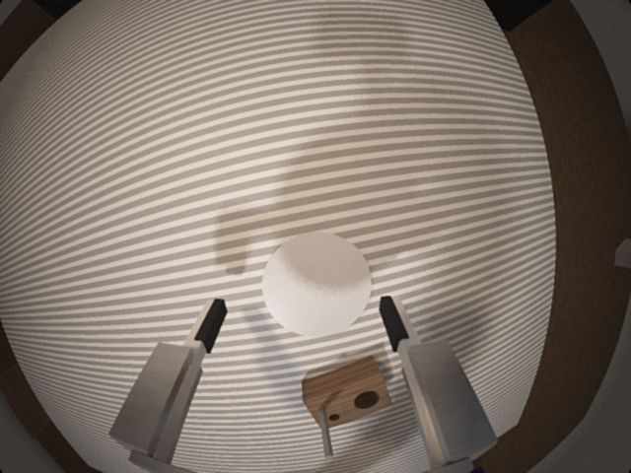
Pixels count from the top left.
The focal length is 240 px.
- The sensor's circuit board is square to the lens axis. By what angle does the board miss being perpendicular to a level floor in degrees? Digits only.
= 83
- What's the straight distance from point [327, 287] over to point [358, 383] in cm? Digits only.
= 8.6
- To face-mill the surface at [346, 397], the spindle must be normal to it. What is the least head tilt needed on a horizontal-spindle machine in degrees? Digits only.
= 90
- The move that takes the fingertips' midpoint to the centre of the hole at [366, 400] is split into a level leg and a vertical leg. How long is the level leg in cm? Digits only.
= 11.2
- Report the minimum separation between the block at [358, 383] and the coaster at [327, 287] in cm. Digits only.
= 3.9
